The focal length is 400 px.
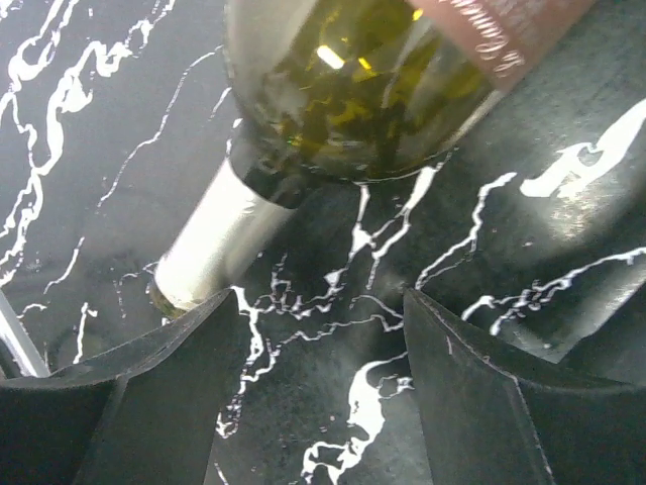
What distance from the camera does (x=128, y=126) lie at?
7.86 inches

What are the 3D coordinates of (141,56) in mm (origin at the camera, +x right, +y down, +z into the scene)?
(-88, -93, 191)

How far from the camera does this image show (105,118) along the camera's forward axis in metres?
0.20

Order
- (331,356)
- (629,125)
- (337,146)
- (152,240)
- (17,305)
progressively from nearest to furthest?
(337,146), (629,125), (331,356), (152,240), (17,305)

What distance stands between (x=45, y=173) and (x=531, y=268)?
25.8cm

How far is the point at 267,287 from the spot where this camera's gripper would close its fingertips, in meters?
0.04

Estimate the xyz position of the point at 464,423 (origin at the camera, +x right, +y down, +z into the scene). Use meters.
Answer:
(0.031, 0.039, 0.086)

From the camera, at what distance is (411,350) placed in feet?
0.44

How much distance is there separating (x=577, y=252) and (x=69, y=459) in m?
0.14

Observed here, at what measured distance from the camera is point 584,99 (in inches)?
4.82

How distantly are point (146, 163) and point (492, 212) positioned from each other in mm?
162

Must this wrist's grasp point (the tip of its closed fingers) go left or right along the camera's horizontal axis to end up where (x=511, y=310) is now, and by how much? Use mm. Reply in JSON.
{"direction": "right", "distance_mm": 68}

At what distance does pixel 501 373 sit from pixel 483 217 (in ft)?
0.26

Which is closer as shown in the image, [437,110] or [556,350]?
[437,110]

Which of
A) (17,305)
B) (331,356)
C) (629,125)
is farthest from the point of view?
(17,305)

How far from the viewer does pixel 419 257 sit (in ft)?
0.49

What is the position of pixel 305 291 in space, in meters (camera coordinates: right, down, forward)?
(-0.008, 0.019, 0.171)

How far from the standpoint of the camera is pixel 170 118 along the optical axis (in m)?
0.19

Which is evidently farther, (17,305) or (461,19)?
(17,305)

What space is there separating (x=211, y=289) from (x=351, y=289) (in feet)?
0.18

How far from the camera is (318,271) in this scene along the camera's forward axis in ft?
0.55

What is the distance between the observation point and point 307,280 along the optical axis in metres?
0.17

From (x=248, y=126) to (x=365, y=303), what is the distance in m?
0.08

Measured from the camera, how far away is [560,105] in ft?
0.41

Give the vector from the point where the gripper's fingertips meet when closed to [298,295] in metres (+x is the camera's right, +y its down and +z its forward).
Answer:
(-0.009, 0.001, 0.023)

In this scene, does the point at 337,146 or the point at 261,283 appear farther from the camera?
the point at 261,283

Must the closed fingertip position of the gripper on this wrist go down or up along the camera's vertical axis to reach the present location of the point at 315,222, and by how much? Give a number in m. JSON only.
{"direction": "up", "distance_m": 0.030}
